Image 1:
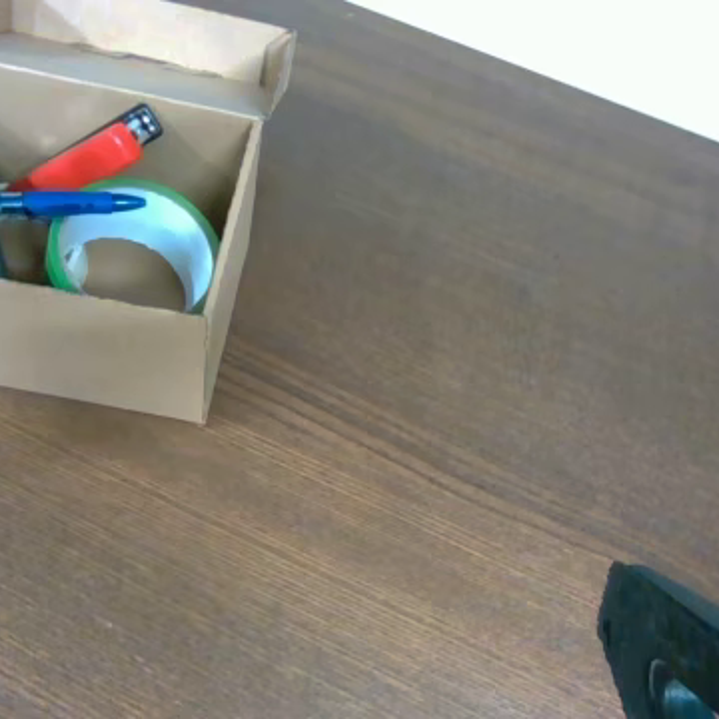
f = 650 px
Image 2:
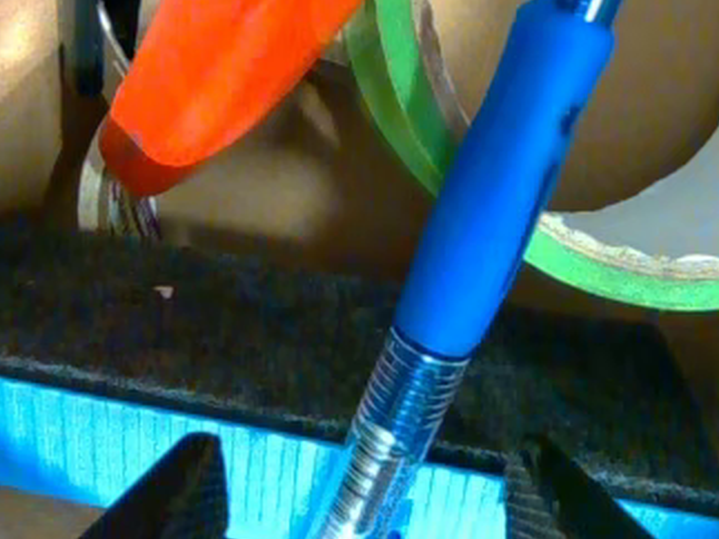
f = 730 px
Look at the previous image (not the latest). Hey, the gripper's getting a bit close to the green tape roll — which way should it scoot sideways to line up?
left

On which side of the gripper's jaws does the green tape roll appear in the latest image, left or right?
right

